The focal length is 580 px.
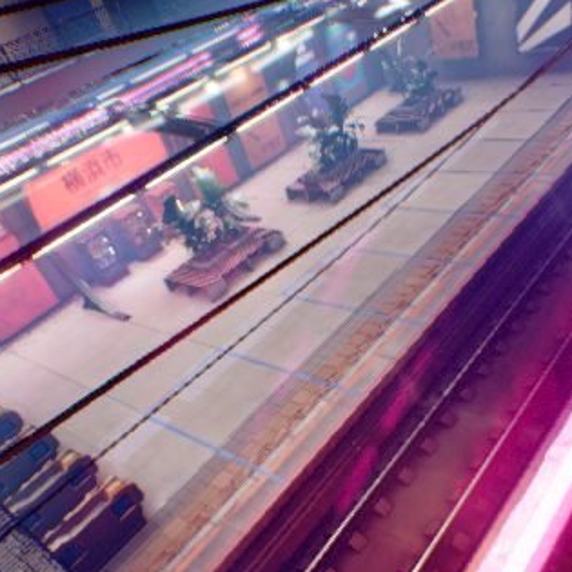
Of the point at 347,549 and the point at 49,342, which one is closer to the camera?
the point at 347,549

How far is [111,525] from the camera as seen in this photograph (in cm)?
1234

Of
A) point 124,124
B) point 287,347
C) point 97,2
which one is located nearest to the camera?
point 124,124

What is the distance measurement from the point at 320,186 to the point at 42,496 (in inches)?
643

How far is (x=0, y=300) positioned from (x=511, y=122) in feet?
71.9

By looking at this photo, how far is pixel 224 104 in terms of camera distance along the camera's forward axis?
95.2 ft

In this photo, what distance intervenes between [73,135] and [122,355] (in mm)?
6997

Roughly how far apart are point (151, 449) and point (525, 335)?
1077 cm

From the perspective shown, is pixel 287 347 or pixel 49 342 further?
pixel 49 342

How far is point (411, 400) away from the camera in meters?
15.1

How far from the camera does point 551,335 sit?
15.6 m

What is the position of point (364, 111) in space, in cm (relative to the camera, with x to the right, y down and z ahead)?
(454, -930, 3413)

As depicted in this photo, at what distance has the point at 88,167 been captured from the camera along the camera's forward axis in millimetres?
24547

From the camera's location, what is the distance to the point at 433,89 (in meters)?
33.4

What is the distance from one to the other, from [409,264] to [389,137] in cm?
1235

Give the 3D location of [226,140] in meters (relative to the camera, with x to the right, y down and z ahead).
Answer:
(-1.08, -2.69, 12.24)

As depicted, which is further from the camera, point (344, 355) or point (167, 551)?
point (344, 355)

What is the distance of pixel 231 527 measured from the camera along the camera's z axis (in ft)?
39.5

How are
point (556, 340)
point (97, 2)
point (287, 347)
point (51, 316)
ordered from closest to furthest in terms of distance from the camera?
point (556, 340)
point (287, 347)
point (51, 316)
point (97, 2)

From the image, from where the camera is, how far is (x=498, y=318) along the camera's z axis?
16706 millimetres

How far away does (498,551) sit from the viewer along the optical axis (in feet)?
10.4

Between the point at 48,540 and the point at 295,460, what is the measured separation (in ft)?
17.5

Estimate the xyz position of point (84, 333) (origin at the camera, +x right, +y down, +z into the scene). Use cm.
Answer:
(-720, 192, 2211)
